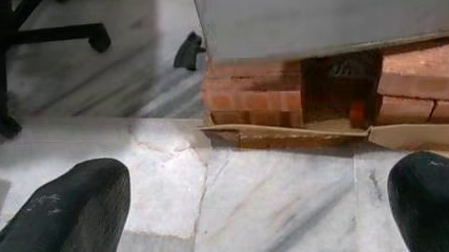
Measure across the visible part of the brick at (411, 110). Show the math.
Actual size ≈ 9.1 cm
Edge pixels: (379, 110), (431, 110)
Apparent size = 431 - 379 = 52 px
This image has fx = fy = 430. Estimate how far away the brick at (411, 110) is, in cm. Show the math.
Distance = focal length × actual size / apparent size = 430 × 9.1 / 52 = 75.2 cm
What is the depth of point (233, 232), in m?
0.824
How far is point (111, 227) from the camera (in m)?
0.090
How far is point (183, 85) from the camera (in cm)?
103.3
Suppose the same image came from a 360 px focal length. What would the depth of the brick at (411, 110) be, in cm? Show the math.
Distance = focal length × actual size / apparent size = 360 × 9.1 / 52 = 63.0 cm
